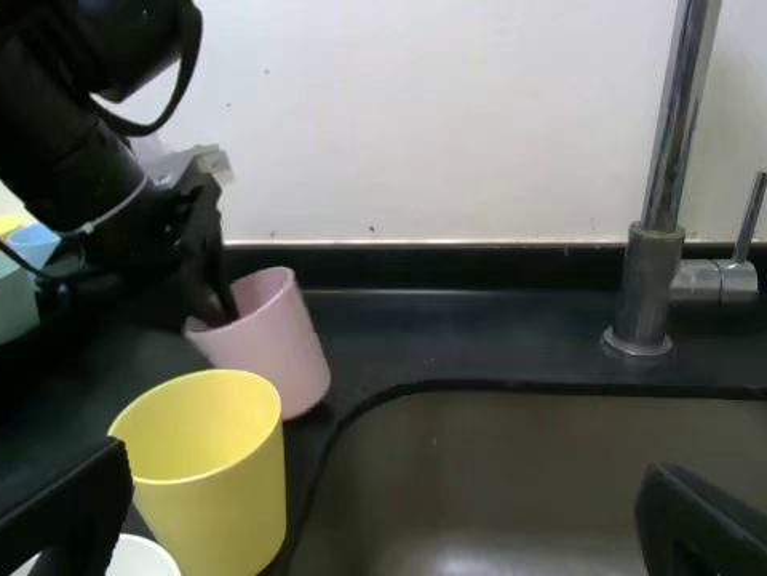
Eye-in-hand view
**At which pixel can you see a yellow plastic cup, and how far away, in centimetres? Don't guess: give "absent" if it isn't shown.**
(202, 456), 26.5 cm

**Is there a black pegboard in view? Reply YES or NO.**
NO

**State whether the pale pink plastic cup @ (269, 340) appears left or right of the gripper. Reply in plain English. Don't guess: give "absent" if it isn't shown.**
To center on the pale pink plastic cup @ (269, 340), the arm must translate left.

